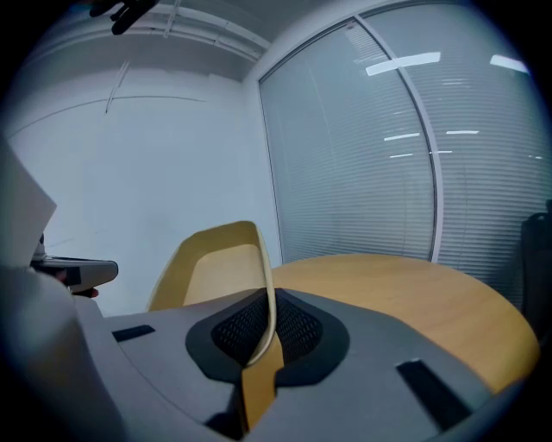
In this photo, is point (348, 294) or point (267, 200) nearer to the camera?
point (348, 294)

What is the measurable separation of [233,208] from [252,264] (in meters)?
0.947

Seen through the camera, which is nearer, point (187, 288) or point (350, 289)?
point (187, 288)

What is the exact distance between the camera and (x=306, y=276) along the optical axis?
473 millimetres

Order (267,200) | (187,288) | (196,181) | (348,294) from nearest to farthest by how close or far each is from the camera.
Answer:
1. (187,288)
2. (348,294)
3. (196,181)
4. (267,200)

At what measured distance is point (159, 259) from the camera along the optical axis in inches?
26.72

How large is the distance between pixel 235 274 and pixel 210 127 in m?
1.215

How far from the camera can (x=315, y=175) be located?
0.783 metres

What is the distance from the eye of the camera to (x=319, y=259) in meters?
0.607

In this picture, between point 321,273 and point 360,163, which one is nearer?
point 321,273

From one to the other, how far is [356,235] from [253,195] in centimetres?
87.9

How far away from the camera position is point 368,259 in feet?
1.666

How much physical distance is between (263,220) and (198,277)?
101.7 centimetres

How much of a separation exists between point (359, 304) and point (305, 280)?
199 millimetres

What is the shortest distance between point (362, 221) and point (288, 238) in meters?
0.574

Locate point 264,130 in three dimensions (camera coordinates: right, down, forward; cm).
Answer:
(-10.1, -77.1, 96.7)

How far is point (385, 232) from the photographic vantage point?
0.556 metres

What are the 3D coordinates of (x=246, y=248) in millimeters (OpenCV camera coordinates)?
(-41, 36, 174)

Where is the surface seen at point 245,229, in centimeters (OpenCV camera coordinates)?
(-4.0, 0.9, 16.7)

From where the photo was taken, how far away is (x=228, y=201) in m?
1.003

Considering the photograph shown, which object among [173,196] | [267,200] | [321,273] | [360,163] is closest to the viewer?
[321,273]

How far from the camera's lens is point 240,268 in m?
0.155

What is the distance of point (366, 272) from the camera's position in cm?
42.3
